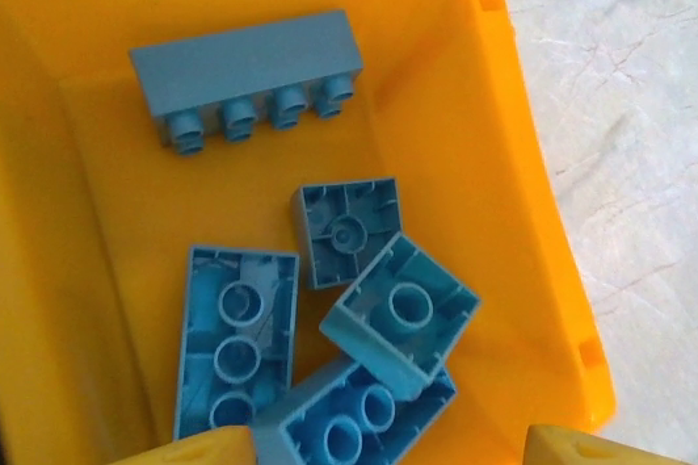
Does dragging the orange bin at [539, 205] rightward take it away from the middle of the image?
yes

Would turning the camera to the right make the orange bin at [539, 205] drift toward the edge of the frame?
no

